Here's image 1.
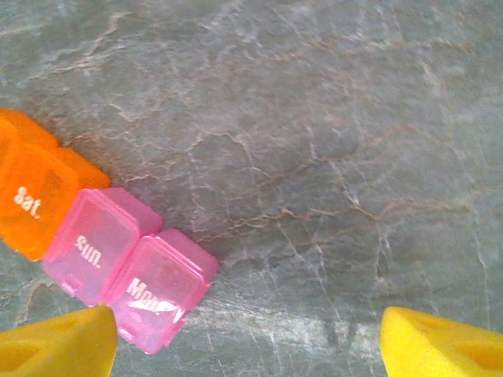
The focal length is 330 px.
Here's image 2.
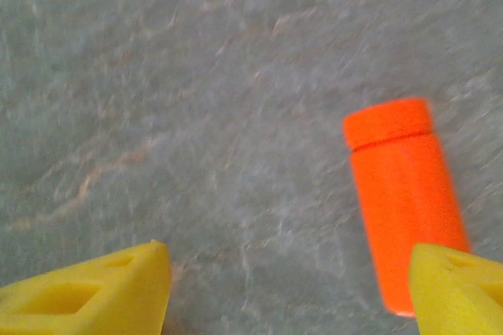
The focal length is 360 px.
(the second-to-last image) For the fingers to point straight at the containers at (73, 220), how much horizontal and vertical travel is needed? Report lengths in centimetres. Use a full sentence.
The sideways and vertical offset from the gripper's axis to the containers at (73, 220) is 6.4cm left and 1.3cm up.
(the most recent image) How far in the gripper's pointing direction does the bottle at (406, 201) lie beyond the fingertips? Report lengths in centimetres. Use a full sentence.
The fingertips would draw even with the bottle at (406, 201) after a forward move of 8.1cm.
